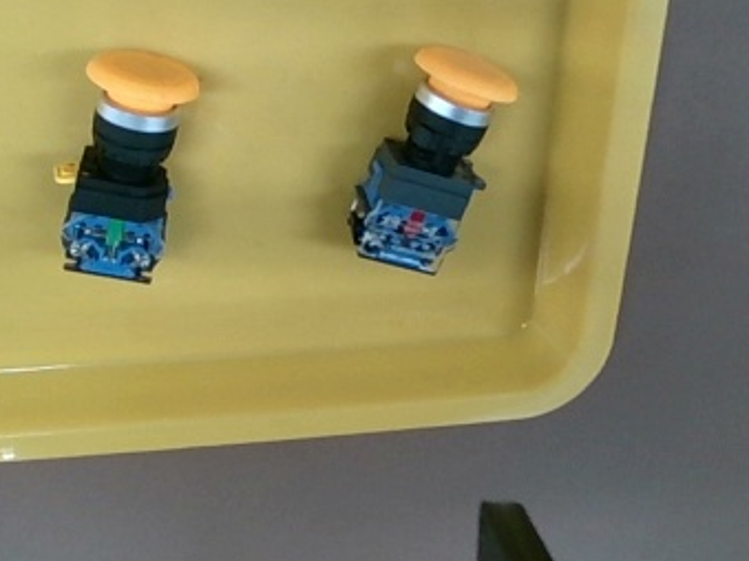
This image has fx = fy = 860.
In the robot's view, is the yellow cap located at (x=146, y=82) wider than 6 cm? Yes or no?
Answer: No.
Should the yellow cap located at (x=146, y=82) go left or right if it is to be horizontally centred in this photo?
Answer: right
